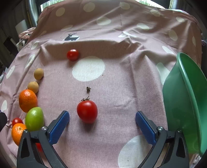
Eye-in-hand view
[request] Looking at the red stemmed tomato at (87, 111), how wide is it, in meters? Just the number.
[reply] 0.030
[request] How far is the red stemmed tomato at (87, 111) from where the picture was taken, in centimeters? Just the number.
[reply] 9.0
